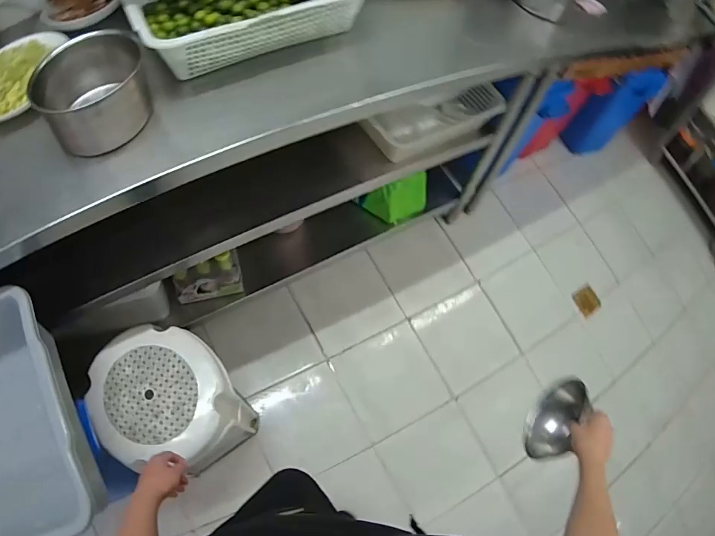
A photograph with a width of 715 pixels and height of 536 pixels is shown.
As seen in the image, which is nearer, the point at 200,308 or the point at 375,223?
the point at 200,308

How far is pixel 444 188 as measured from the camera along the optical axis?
145.1 cm

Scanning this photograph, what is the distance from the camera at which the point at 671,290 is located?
156.6 cm

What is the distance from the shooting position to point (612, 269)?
1.616 meters

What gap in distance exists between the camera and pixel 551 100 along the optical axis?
1.181 meters

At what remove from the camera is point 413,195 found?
1387 millimetres

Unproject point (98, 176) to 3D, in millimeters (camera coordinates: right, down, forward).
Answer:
(-396, -143, 611)

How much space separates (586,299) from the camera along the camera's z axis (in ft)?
5.123

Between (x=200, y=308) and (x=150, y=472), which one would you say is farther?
(x=200, y=308)

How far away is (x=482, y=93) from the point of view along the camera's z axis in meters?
1.162

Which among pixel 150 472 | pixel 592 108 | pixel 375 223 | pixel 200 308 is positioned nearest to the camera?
pixel 150 472

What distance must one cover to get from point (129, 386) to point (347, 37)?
844mm

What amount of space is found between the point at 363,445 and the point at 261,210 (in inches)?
28.31

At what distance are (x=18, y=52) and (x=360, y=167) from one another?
0.831 m

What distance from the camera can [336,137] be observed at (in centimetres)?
110.2

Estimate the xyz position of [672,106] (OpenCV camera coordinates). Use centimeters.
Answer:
(141.3, -70.3, 157.2)

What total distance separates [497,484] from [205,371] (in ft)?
3.102

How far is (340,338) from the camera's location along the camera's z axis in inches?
55.29

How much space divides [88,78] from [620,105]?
1801mm

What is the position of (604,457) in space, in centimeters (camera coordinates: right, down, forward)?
(34.8, 26.1, 52.7)

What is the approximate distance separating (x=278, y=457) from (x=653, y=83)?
6.351 feet

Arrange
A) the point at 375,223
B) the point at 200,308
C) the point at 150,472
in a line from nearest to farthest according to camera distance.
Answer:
the point at 150,472, the point at 200,308, the point at 375,223

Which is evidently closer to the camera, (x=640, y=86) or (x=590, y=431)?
(x=590, y=431)
